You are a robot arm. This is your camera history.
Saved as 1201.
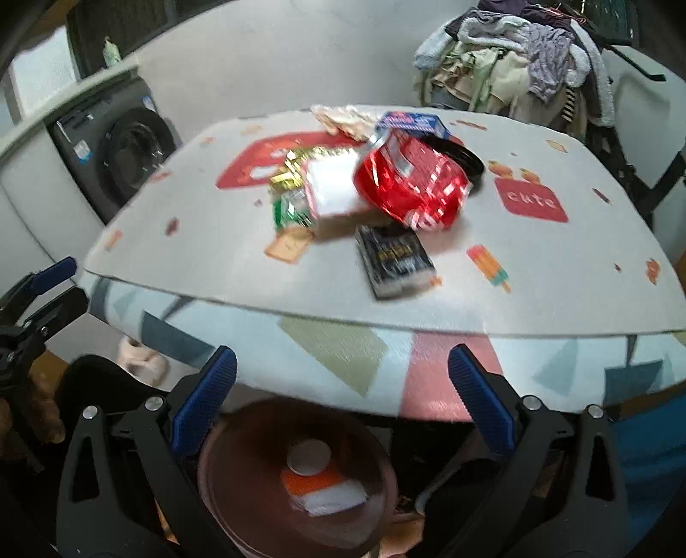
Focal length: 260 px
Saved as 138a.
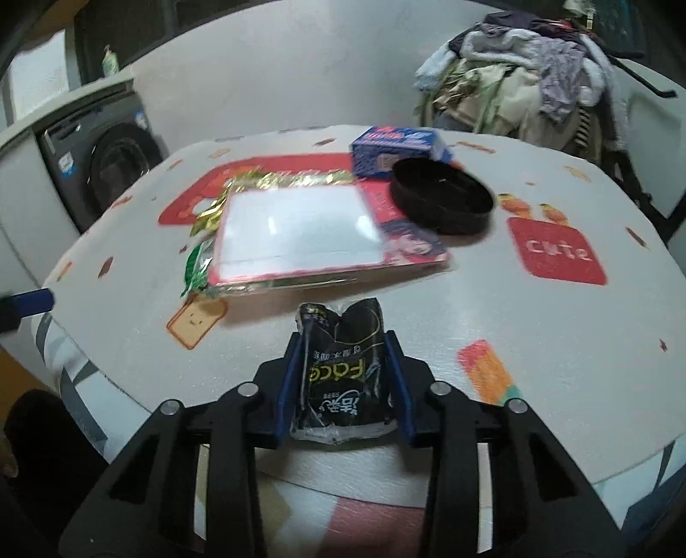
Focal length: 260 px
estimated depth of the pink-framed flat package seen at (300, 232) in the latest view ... 168 millimetres
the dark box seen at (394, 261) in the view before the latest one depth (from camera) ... 200 millimetres
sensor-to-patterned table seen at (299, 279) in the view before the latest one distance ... 226 millimetres
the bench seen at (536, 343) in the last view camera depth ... 119 millimetres
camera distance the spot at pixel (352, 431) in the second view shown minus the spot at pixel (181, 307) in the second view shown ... -79 millimetres
